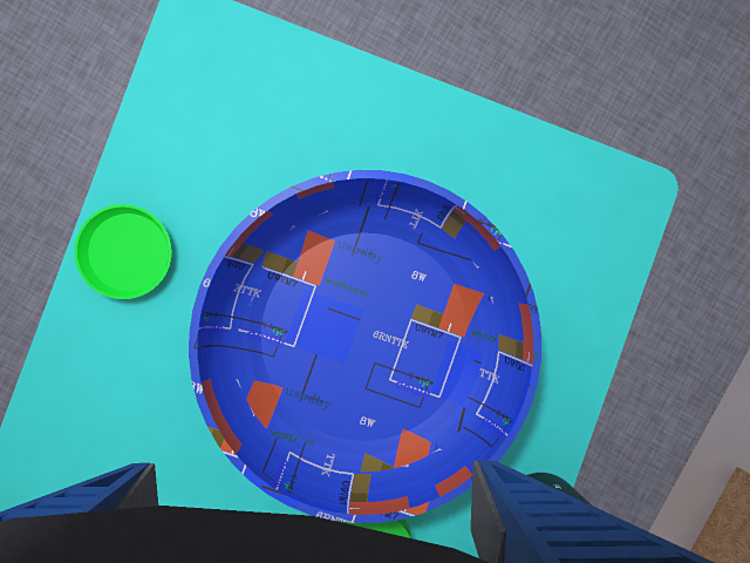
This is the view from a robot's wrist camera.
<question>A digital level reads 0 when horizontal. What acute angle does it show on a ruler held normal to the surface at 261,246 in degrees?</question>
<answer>34</answer>
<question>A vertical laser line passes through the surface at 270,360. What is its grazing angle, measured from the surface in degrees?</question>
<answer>89</answer>
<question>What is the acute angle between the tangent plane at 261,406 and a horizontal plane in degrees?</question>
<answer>44</answer>
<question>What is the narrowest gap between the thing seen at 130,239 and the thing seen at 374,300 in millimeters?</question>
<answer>43</answer>
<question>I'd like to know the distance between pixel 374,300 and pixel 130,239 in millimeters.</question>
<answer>153</answer>
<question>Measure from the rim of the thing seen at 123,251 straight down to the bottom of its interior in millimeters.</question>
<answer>7</answer>
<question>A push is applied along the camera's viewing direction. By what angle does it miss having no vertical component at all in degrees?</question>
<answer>87</answer>
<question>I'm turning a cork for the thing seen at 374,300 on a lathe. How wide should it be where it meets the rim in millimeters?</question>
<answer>175</answer>
